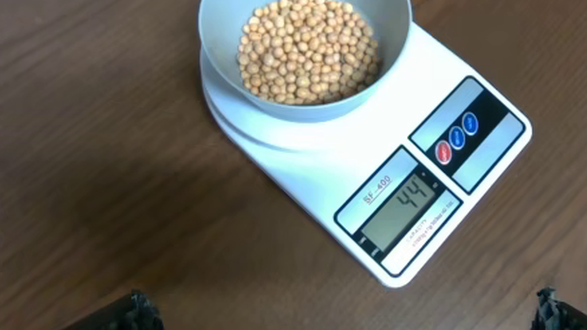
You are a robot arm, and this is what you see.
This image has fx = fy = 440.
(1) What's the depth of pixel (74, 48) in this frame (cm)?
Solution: 35.5
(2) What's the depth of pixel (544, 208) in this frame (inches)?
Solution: 11.0
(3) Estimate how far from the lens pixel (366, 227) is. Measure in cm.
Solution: 26.9
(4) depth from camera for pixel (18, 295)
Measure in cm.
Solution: 29.5
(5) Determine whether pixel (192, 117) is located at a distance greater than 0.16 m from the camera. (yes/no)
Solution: Yes
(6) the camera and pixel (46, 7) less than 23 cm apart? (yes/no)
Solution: No
